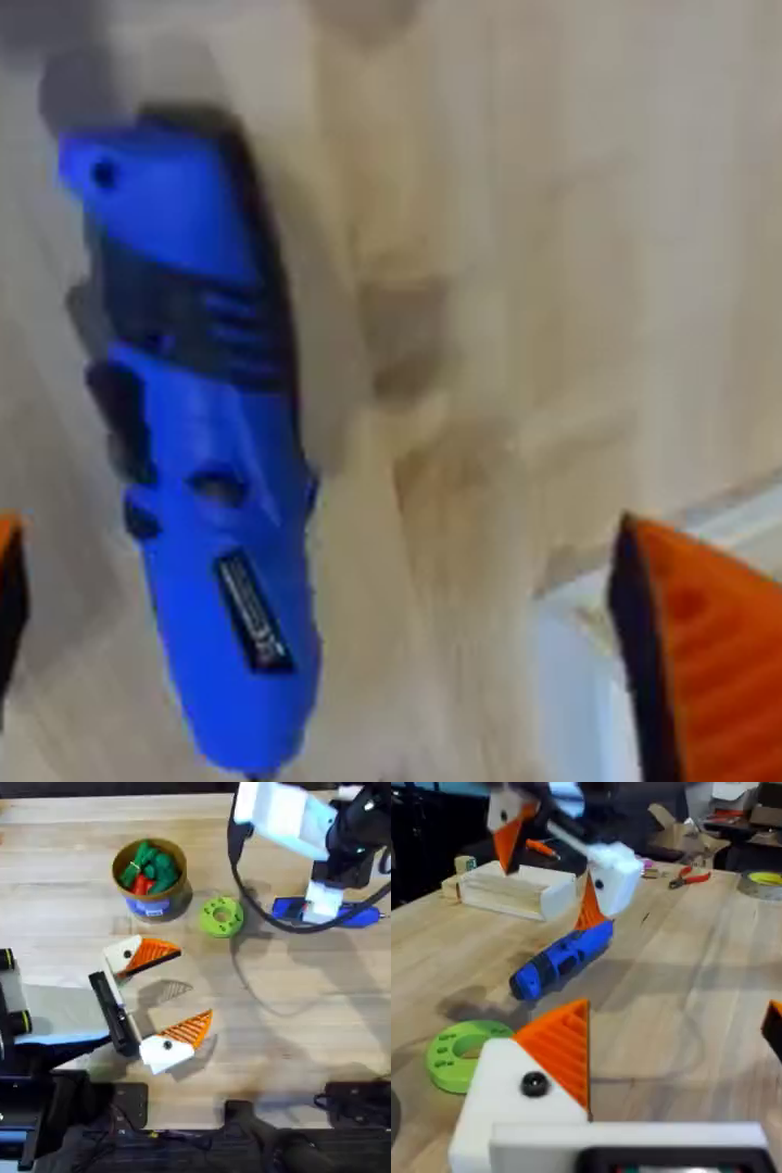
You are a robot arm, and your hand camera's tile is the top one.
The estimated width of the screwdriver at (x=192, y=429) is 47 mm.
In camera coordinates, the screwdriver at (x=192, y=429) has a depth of 279 mm.
